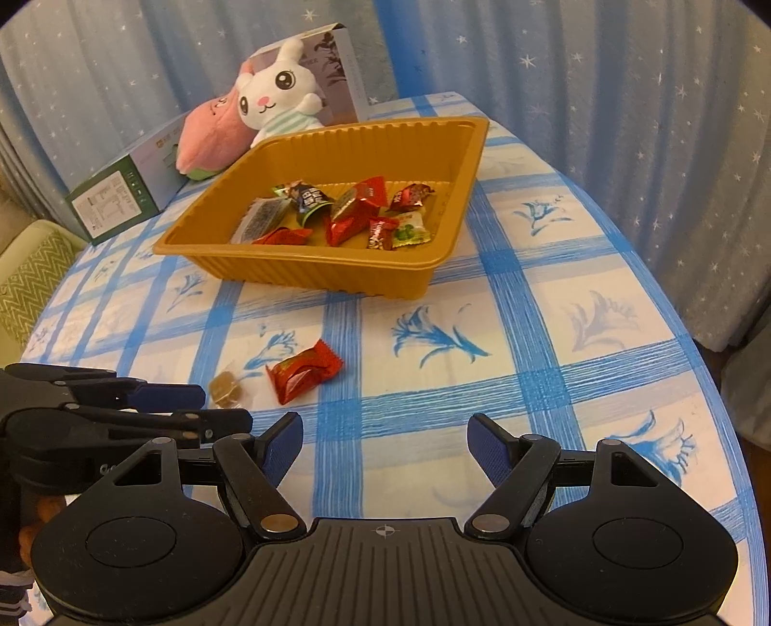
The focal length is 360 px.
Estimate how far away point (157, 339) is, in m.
0.300
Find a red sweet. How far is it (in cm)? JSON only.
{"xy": [301, 372], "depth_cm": 21.8}
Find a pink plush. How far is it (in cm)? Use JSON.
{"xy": [215, 136], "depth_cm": 48.2}
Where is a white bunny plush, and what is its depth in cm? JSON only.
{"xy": [277, 100], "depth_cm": 38.7}
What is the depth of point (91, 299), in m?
0.395
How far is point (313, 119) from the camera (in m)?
0.415
